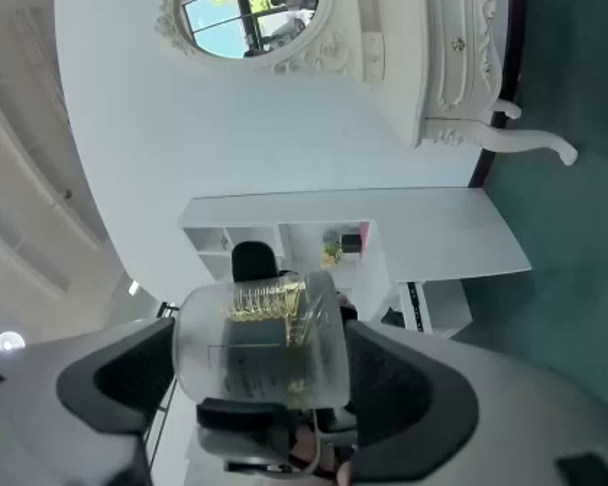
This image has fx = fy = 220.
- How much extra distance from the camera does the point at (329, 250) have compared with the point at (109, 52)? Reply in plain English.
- Along the depth axis, the point at (329, 250) lies beyond the point at (109, 52) by 102.6 cm.
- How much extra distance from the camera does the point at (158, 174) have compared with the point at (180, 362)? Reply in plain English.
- Along the depth axis, the point at (158, 174) lies beyond the point at (180, 362) by 108.7 cm.
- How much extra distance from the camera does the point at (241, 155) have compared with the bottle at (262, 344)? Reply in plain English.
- Along the depth axis, the point at (241, 155) lies beyond the bottle at (262, 344) by 100.6 cm.
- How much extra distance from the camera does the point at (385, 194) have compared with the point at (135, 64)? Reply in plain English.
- Along the depth axis, the point at (385, 194) lies beyond the point at (135, 64) by 62.8 cm.
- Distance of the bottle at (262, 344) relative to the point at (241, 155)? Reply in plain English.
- The direct distance between the point at (241, 155) and the bottle at (262, 344) works out to 118.2 cm.
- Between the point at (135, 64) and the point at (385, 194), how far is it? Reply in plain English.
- The actual distance between the point at (385, 194) and the point at (135, 64) is close to 152.7 cm.
